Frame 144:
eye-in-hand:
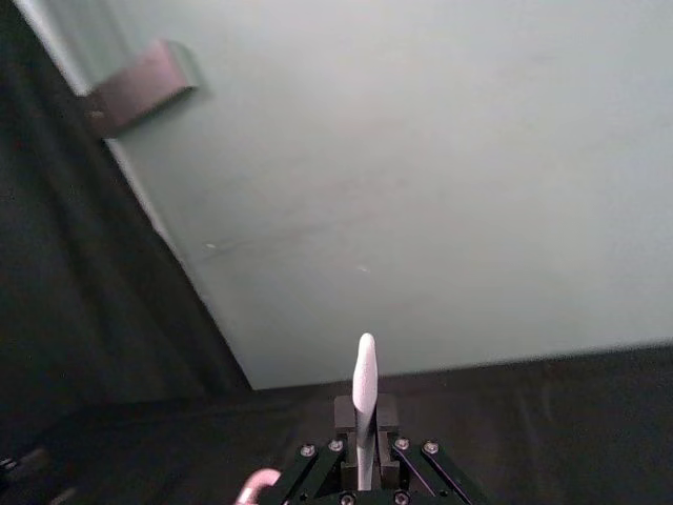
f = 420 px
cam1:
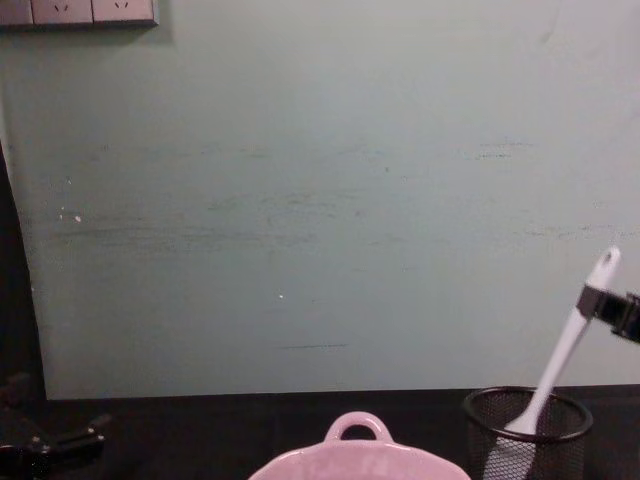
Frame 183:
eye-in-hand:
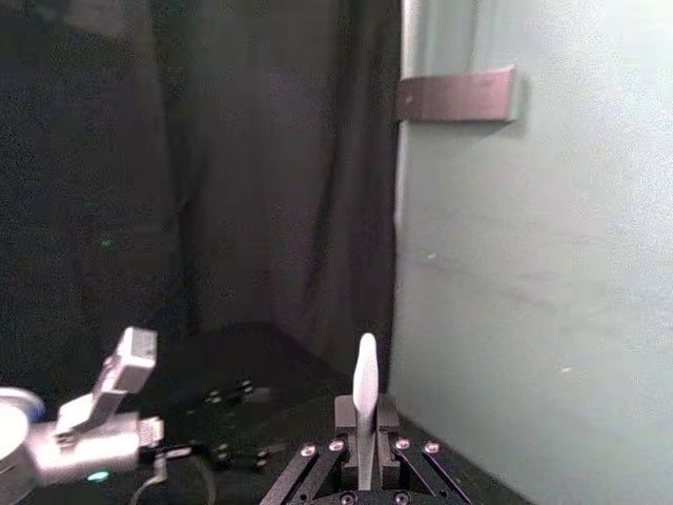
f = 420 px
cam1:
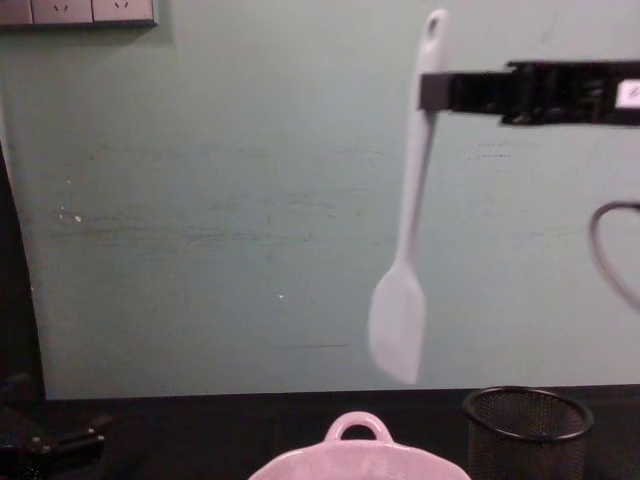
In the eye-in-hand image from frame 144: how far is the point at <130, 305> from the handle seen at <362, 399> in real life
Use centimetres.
91.9 centimeters
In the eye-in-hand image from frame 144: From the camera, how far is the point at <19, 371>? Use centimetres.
78.6 centimeters
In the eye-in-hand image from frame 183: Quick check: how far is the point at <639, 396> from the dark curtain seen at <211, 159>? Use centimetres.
89.0 centimeters
